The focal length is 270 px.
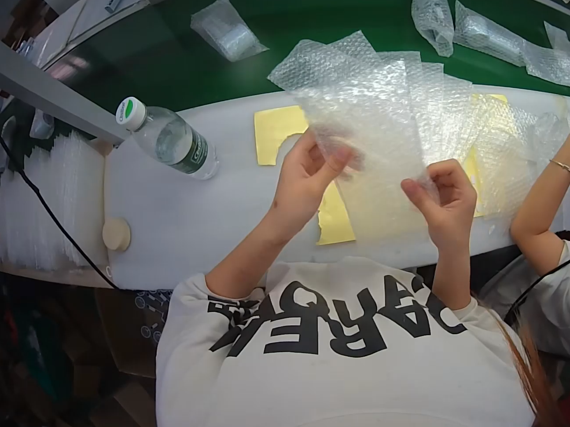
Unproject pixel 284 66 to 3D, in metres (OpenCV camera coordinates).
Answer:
(-0.011, -0.270, 0.450)

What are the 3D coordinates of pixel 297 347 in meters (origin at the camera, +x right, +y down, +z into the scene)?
(0.006, 0.119, 0.219)

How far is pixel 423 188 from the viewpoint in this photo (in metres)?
0.244

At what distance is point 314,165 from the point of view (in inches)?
11.70

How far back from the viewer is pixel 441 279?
0.284 m

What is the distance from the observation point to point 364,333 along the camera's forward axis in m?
0.223

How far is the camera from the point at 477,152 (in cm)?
36.9

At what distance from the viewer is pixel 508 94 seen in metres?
0.377

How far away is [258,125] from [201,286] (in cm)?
27.6

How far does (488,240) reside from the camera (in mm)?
376

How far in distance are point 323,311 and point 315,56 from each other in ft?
1.382

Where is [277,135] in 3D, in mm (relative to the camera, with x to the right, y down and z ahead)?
(-15, -131, 449)

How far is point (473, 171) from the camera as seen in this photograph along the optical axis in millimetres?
384

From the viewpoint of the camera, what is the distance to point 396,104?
0.680 feet

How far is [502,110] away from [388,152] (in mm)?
387

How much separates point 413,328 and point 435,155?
261 millimetres
